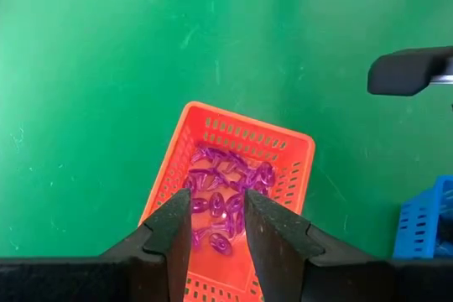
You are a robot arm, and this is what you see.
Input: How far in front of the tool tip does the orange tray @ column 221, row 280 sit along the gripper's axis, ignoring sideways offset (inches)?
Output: For the fingertips to be even with the orange tray @ column 221, row 280, the arm must advance 3.6 in.
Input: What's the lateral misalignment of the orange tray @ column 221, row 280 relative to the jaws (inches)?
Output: The arm's lateral step to align the jaws with the orange tray @ column 221, row 280 is 0.6 in right.
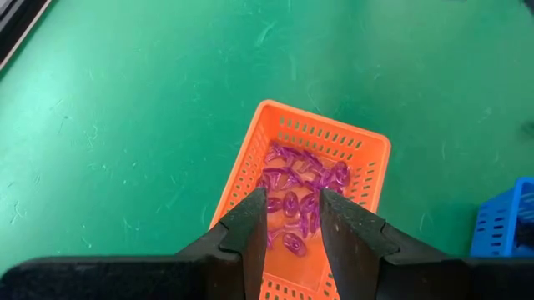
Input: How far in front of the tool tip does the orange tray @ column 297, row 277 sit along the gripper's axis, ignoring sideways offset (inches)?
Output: For the fingertips to be even with the orange tray @ column 297, row 277, the arm must advance 3.5 in.
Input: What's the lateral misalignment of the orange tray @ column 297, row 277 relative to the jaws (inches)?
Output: The arm's lateral step to align the jaws with the orange tray @ column 297, row 277 is 0.6 in right.
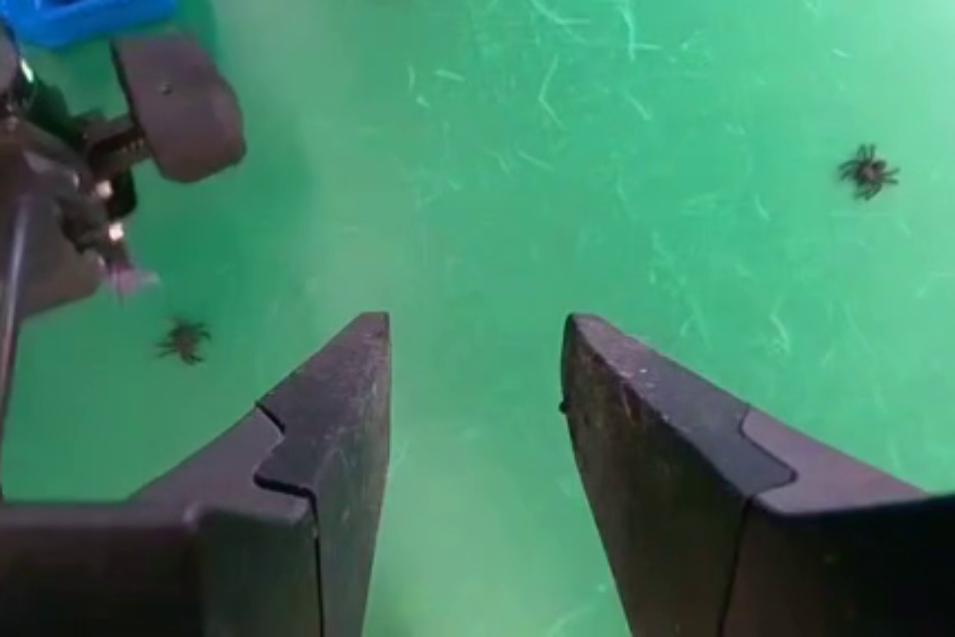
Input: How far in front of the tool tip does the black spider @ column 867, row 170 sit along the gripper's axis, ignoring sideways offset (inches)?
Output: For the fingertips to be even with the black spider @ column 867, row 170, the arm must advance 12.5 in.
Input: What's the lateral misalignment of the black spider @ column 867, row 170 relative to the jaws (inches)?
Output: The arm's lateral step to align the jaws with the black spider @ column 867, row 170 is 9.8 in right.
